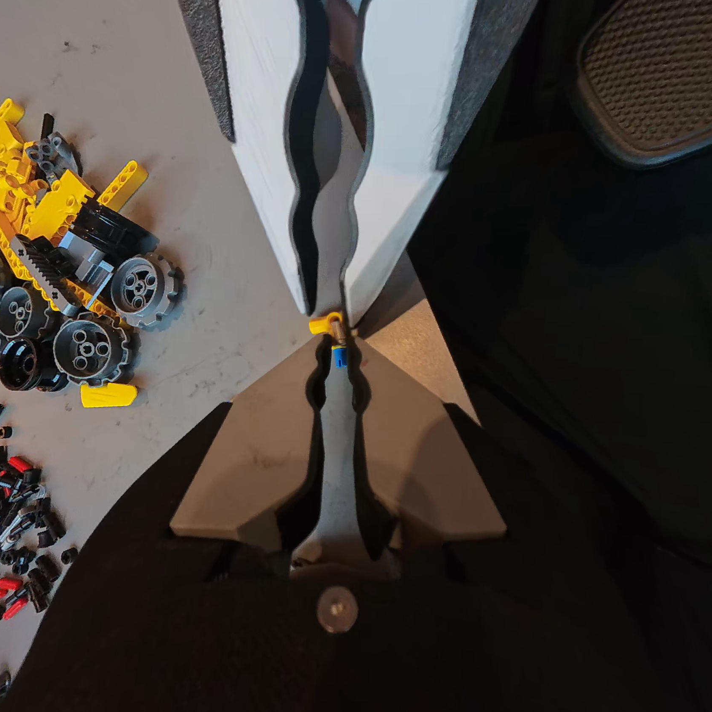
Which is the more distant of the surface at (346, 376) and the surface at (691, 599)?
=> The surface at (691, 599) is further.
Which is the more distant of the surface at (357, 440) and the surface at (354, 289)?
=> The surface at (354, 289) is further.
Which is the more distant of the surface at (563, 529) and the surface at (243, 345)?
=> The surface at (243, 345) is further.
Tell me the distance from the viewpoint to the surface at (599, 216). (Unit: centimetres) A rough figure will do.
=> 21 cm or so.
